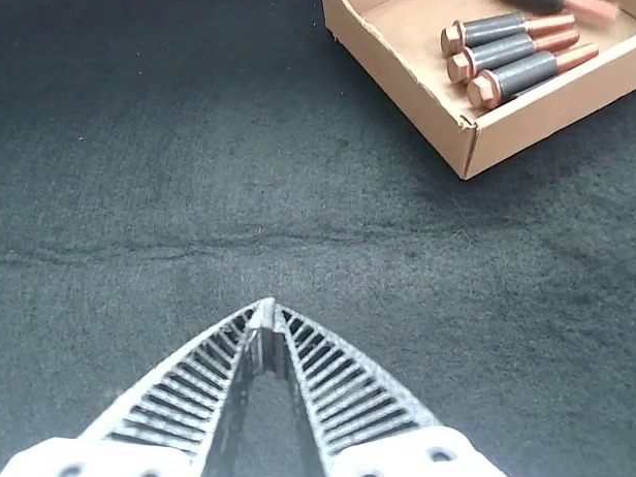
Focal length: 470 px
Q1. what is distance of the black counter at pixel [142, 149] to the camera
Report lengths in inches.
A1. Around 10.3 in.

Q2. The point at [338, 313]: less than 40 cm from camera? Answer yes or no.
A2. yes

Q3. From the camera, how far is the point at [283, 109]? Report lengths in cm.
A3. The depth is 26.7 cm.

